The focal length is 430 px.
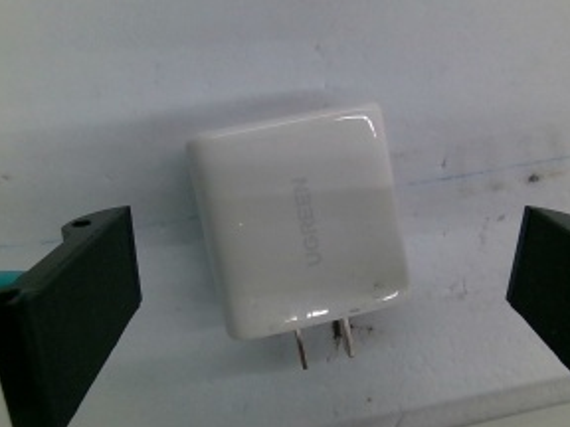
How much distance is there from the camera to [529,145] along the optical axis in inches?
5.17

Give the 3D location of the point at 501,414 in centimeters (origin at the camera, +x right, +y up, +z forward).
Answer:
(7.1, -6.5, 13.8)

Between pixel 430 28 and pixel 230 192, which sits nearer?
pixel 230 192

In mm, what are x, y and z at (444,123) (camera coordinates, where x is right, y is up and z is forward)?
(47, 27, 128)

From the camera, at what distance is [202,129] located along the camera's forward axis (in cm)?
12.0

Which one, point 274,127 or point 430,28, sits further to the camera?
point 430,28

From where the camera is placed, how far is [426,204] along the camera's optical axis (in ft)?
0.423

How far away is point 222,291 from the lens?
0.324 feet

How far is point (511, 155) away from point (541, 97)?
0.020 metres

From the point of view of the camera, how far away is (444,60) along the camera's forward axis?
4.97 inches

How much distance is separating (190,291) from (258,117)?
5.3 centimetres

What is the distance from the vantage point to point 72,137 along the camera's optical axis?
4.57 inches

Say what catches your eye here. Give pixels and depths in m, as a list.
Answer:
- white sheet (477, 74): 0.128 m
- white wall charger (297, 220): 0.097 m

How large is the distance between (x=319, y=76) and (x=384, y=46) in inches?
0.83

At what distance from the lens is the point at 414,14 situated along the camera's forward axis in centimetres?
12.4

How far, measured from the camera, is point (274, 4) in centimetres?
11.9

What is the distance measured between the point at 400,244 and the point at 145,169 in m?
0.071
